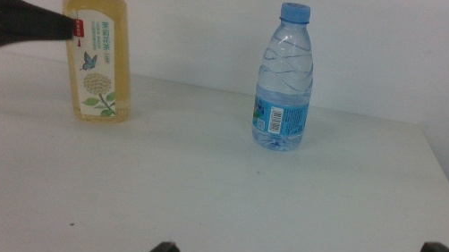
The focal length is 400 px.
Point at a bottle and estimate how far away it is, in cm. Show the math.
Location: (285, 70)
Edge pixels: (258, 72), (312, 81)
Apparent span = sqrt((312 - 258)^2 + (81 - 72)^2) = 55 px
Actual span ≈ 6.2 cm
Depth = focal length * actual span / apparent span = 400 * 6.2 / 55 = 45.1 cm
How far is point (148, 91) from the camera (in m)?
0.585
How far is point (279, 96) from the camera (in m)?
0.456
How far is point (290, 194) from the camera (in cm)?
42.3
